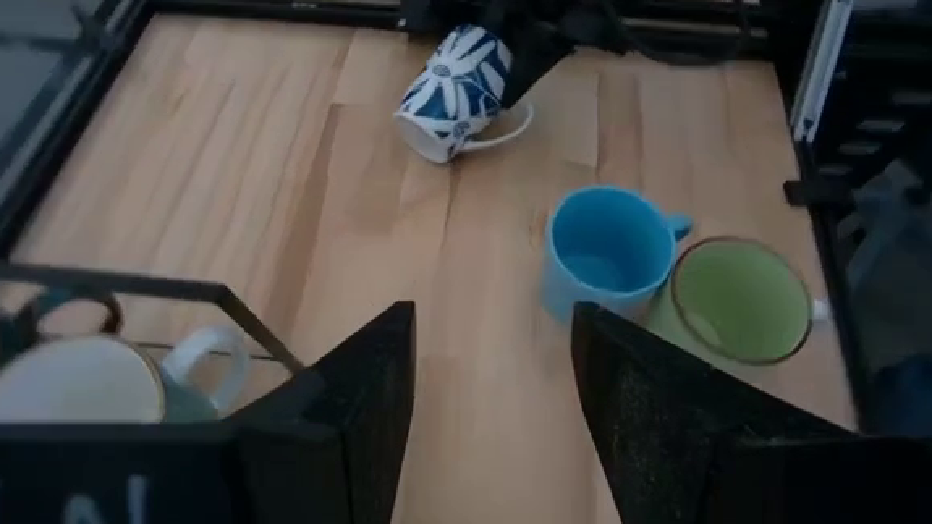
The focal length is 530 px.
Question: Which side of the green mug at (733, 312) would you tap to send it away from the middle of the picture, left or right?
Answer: Left.

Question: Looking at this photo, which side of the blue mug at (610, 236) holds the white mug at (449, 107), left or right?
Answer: Left.

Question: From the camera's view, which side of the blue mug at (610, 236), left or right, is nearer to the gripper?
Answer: Left.

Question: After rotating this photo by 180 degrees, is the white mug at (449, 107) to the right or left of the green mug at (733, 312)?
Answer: Right.

